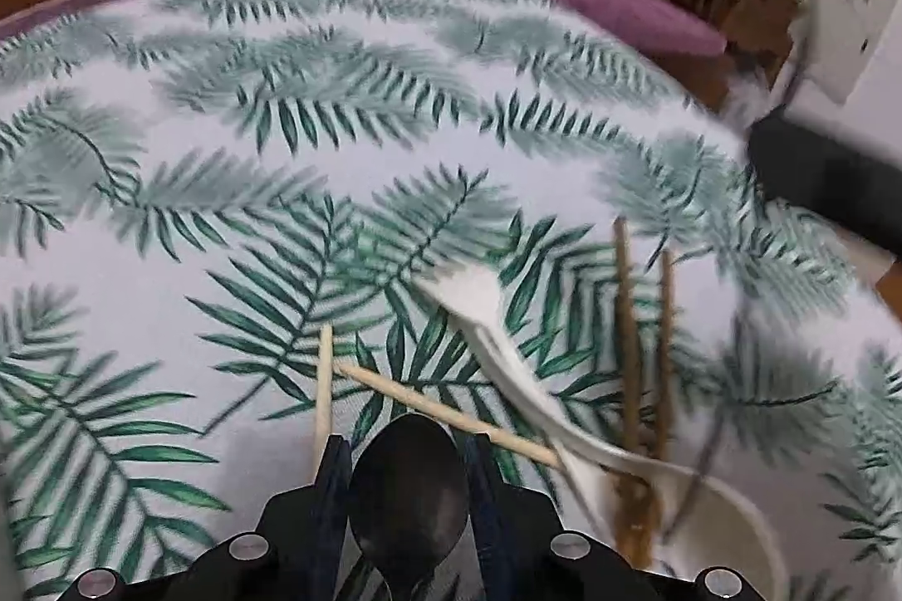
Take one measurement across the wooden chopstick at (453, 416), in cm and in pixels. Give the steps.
Physical size ≈ 8.8 cm
Edge pixels: (336, 365), (559, 463)
Apparent size = √((559 - 336)² + (463 - 365)²) = 244 px
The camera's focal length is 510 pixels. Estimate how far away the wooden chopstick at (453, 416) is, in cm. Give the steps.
Distance = focal length × physical size / apparent size = 510 × 8.8 / 244 = 18.4 cm
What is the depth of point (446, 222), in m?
0.237
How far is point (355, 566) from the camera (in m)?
0.146
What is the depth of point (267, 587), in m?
0.074
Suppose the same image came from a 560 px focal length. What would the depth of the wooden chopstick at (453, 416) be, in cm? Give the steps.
Distance = focal length × physical size / apparent size = 560 × 8.8 / 244 = 20.2 cm
